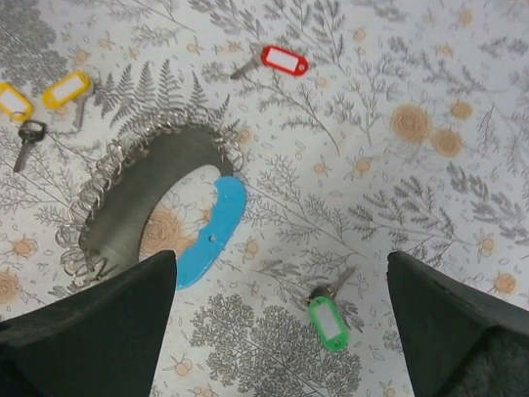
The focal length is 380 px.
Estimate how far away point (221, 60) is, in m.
0.381
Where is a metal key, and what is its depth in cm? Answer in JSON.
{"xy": [30, 130], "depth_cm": 36.0}
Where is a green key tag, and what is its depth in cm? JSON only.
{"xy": [326, 319], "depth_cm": 33.8}
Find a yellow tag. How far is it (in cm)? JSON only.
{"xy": [74, 84], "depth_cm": 36.8}
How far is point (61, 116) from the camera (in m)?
0.364
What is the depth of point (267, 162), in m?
0.364
